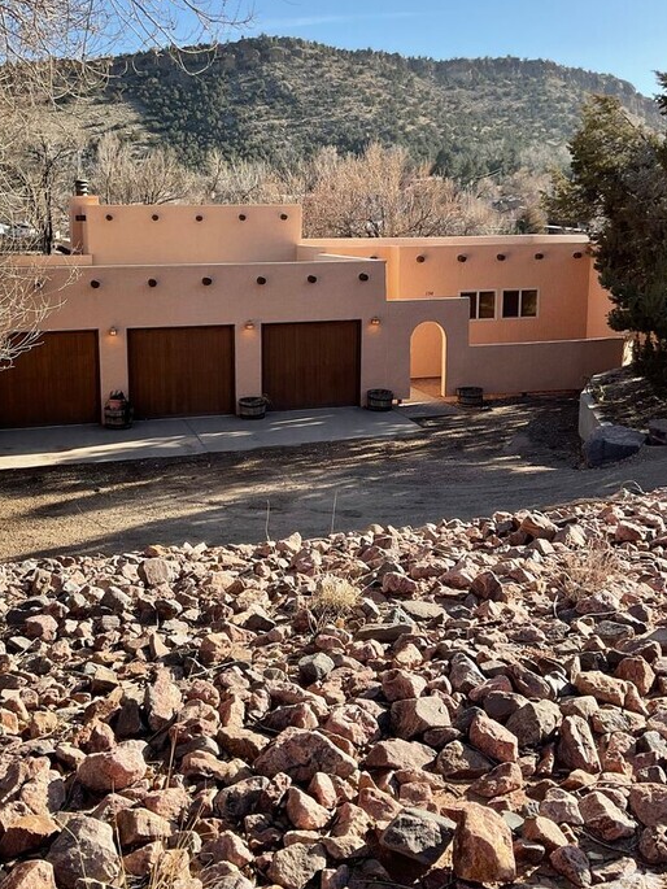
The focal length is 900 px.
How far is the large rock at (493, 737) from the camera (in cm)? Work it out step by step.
Opposite edges: (469, 724), (518, 758)
Real span ≈ 22.9 cm
Span in pixels = sqrt((518 - 469)^2 + (758 - 724)^2) = 60 px
Distance = focal length * real span / span in pixels = 900 * 22.9 / 60 = 343.5 cm
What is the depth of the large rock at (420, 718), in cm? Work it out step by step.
Opposite edges: (390, 725), (448, 709)
Real span ≈ 24.7 cm
Span in pixels = sqrt((448 - 390)^2 + (725 - 709)^2) = 60 px
Distance = focal length * real span / span in pixels = 900 * 24.7 / 60 = 370.5 cm
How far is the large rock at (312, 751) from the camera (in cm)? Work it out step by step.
Opposite edges: (257, 757), (358, 768)
Real span ≈ 38.2 cm
Span in pixels = sqrt((358 - 257)^2 + (768 - 757)^2) = 102 px
Distance = focal length * real span / span in pixels = 900 * 38.2 / 102 = 337.1 cm
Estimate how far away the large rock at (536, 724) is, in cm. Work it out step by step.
Opposite edges: (515, 737), (557, 705)
Real span ≈ 21.3 cm
Span in pixels = sqrt((557 - 515)^2 + (737 - 705)^2) = 53 px
Distance = focal length * real span / span in pixels = 900 * 21.3 / 53 = 361.7 cm
